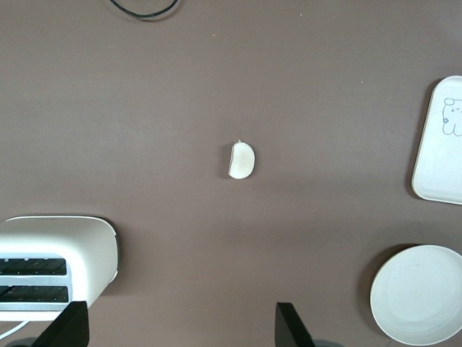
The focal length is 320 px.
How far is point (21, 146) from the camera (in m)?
0.589
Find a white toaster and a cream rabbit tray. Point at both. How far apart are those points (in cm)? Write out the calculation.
White toaster: at (26, 266), depth ≈ 49.0 cm
Cream rabbit tray: at (441, 140), depth ≈ 57.7 cm
Gap across the image ≈ 74.1 cm
Depth gap = 57.7 - 49.0 = 8.7 cm
Distance = √(gap across the image² + depth gap²) = √(74.1² + 8.7²) = 74.6 cm
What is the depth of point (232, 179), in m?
0.594
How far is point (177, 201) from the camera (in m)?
0.600
